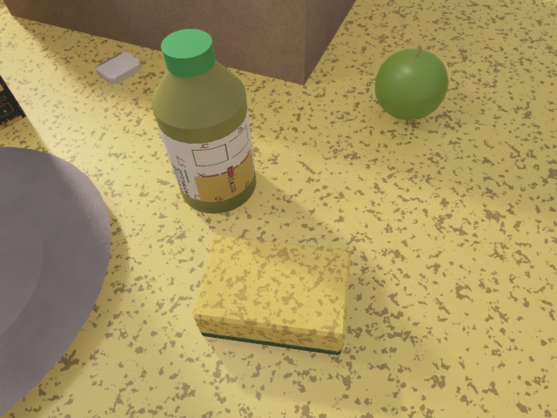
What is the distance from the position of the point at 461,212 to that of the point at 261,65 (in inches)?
9.28

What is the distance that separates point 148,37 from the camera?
46.9cm

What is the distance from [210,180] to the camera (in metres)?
0.311

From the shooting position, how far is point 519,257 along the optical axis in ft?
1.017

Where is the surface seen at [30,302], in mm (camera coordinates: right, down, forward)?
(-168, 63, 298)

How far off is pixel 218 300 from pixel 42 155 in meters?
0.216

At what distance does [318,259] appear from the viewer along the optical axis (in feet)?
0.913

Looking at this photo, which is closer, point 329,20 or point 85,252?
point 85,252

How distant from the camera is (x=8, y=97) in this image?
0.397 m

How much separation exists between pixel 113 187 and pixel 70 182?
0.033 metres

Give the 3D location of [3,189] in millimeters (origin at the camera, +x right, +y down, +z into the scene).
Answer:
(-222, -16, 355)

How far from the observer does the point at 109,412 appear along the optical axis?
0.849 feet

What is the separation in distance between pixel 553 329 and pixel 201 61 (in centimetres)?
27.3

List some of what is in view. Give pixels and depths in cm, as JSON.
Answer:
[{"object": "bottle", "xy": [204, 124], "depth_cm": 27.2}, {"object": "plug", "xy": [118, 68], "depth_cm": 44.4}]

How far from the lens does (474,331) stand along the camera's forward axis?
0.280 m

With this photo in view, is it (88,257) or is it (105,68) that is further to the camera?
(105,68)

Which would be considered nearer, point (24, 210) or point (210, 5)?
point (24, 210)

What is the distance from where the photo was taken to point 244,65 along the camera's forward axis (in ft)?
1.459
